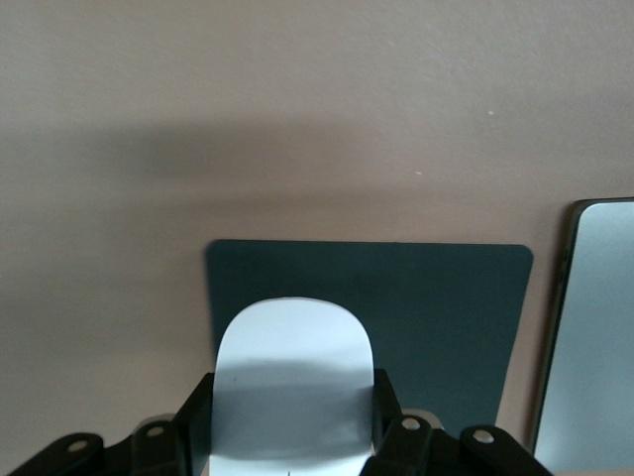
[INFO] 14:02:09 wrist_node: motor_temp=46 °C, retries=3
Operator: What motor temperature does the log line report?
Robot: 46 °C
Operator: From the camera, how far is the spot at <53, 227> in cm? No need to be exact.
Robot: 23
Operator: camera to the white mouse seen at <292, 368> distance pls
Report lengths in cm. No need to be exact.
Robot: 14
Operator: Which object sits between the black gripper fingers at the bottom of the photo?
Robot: A white computer mouse
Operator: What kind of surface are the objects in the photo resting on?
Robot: A plain beige-grey flat surface
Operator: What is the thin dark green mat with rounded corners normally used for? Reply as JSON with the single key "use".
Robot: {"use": "giving a computer mouse a smooth surface to move on"}
